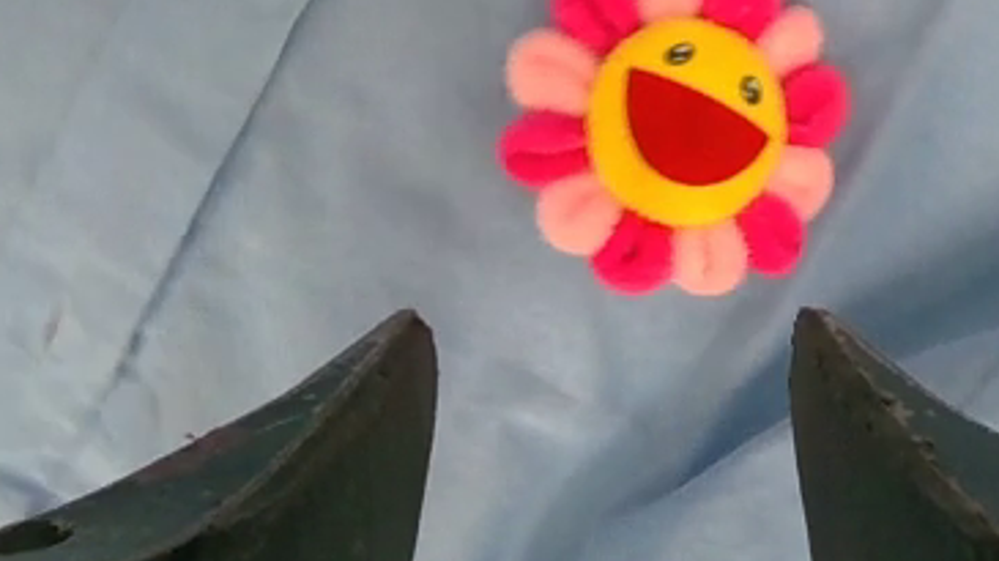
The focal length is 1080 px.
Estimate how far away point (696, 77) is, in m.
0.206
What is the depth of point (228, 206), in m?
0.210
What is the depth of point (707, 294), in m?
0.232
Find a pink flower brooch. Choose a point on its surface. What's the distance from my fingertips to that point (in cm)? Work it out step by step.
Where the fingertips would meet: at (610, 325), depth ≈ 14.9 cm
Pink flower brooch: at (677, 119), depth ≈ 20.5 cm
Forward = object depth - fingertip depth = 20.5 - 14.9 = 5.6 cm
Right of the fingertips ≈ 1.1 cm
Down from the fingertips ≈ -3.2 cm
Straight-line distance = √(forward² + right² + down²) = √(5.6² + 1.1² + (-3.2)²) = 6.5 cm
